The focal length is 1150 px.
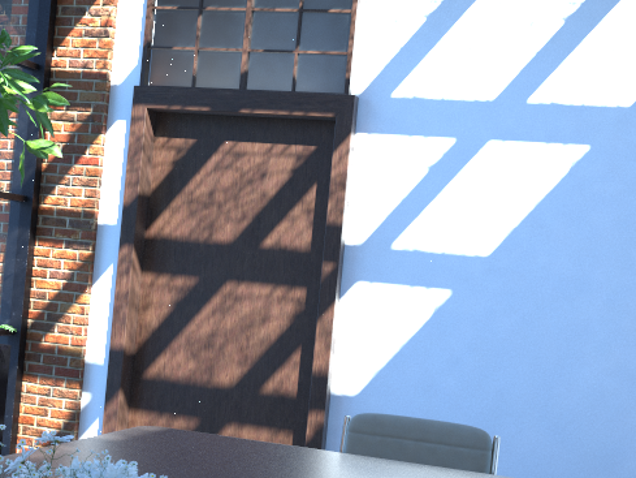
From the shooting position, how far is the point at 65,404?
23.3 feet

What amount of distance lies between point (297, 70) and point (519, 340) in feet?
6.61

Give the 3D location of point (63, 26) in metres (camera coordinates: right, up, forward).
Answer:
(-1.60, 1.33, 7.24)

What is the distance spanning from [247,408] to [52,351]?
1.31 m

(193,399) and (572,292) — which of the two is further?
(193,399)

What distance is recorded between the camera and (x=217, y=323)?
694cm

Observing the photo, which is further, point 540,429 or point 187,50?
point 187,50

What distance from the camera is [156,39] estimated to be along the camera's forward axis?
706 centimetres

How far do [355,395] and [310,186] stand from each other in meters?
1.25

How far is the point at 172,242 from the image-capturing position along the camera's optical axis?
23.2ft

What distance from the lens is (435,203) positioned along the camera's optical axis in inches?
258

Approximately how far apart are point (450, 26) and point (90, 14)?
2255mm

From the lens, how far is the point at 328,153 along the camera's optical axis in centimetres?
680

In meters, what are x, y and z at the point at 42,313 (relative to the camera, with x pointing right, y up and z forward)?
(-1.73, -0.47, 7.17)

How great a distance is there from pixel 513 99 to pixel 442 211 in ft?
2.38

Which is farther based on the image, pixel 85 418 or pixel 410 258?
pixel 85 418

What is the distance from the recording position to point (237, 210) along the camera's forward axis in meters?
6.95

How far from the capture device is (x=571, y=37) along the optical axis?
638cm

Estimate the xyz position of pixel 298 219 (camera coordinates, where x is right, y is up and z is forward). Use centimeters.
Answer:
(-12, 11, 683)

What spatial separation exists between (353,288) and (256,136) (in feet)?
3.62

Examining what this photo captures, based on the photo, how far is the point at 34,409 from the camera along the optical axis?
7.15 metres
